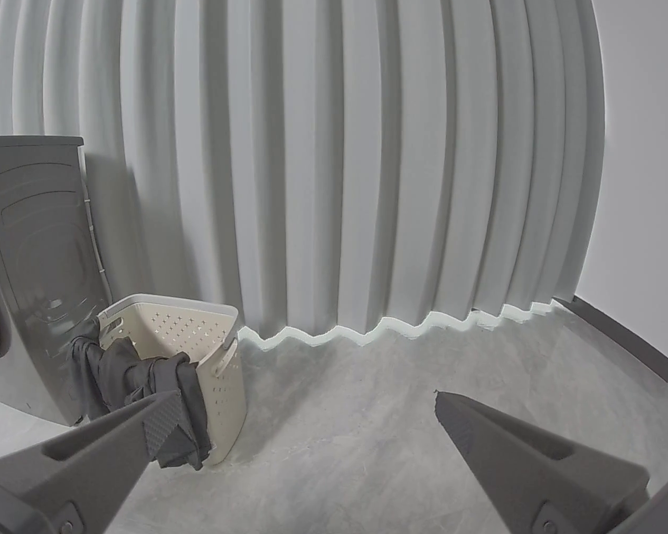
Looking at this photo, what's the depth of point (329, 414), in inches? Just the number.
30.4
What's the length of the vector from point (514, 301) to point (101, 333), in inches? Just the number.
65.9
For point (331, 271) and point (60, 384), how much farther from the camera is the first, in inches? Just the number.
20.9
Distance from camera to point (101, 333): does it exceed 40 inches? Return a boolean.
False
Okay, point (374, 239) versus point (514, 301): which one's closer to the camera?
point (374, 239)
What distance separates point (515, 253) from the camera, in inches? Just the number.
44.3
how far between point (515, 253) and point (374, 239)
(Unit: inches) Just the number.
26.9
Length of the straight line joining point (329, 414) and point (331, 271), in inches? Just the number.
20.1
